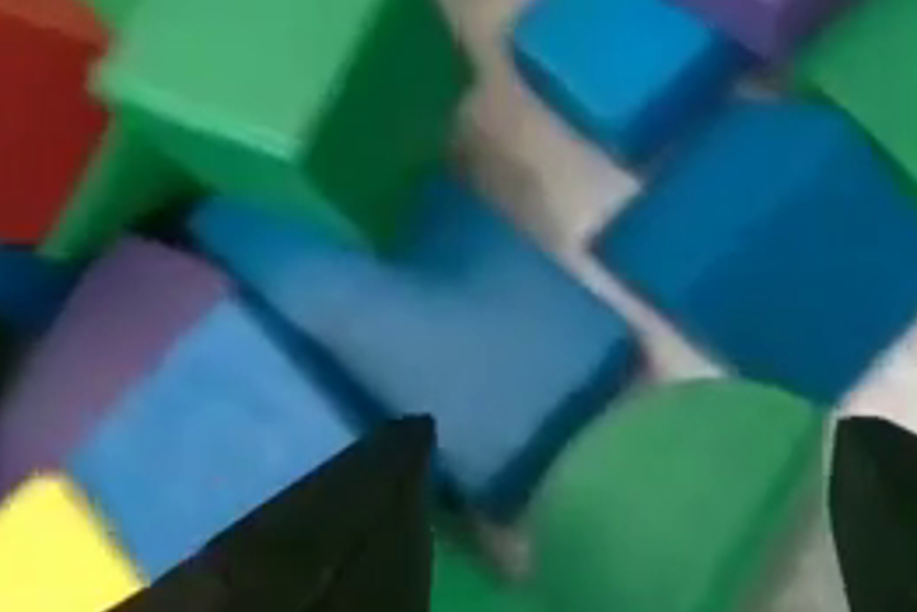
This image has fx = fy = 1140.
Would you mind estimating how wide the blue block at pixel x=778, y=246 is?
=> 0.035 m
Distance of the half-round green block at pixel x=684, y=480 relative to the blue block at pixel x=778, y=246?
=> 0.033 m
